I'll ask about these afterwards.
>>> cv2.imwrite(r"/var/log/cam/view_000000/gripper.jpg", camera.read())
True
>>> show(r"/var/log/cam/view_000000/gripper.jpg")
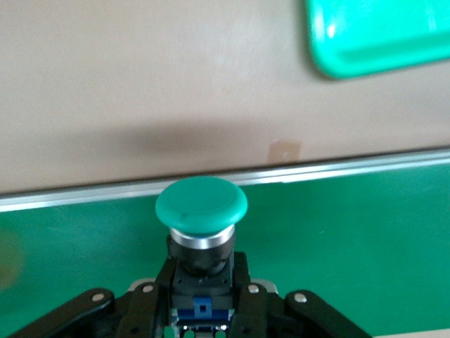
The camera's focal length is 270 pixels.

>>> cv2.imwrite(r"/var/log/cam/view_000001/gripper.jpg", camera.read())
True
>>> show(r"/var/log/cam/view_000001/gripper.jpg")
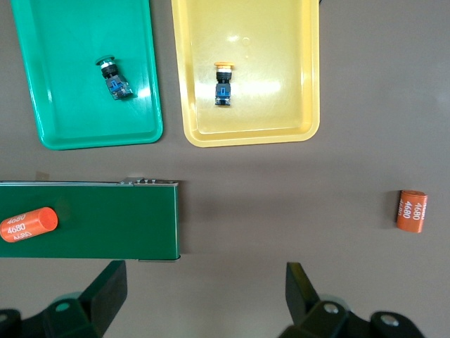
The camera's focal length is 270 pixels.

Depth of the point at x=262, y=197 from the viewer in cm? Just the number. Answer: 58.0
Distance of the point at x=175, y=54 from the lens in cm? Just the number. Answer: 53.0
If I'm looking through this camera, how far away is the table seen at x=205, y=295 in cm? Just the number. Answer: 62.7
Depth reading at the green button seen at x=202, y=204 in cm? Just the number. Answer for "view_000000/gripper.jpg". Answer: 11.4
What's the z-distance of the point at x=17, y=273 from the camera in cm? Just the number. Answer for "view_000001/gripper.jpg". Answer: 62.6
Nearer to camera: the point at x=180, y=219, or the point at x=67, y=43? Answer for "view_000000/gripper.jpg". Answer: point at x=180, y=219
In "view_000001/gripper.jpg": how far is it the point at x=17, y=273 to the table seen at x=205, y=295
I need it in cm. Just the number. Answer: 43.9
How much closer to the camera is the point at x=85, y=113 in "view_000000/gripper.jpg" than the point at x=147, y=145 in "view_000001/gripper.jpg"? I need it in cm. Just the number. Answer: 32.5
